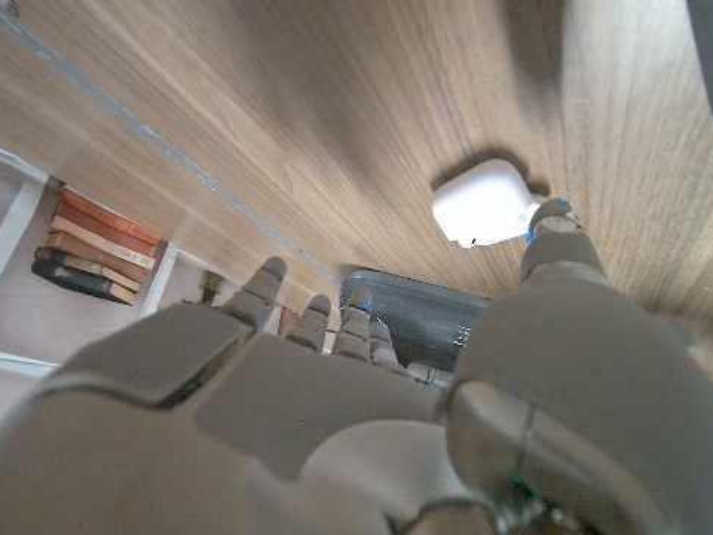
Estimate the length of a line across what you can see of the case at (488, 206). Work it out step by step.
Real size ~ 5.3 cm
Endpoints: (443, 231), (526, 186)
Size in the image = sqrt((526 - 443)**2 + (231 - 186)**2) = 94 px
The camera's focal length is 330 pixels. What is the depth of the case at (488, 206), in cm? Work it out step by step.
Depth = focal length * real size / size in the image = 330 * 5.3 / 94 = 18.6 cm
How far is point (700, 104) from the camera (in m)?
0.129
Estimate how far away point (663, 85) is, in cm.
12.7
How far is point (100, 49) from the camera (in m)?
0.191
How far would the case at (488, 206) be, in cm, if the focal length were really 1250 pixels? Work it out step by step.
Depth = focal length * real size / size in the image = 1250 * 5.3 / 94 = 70.5 cm
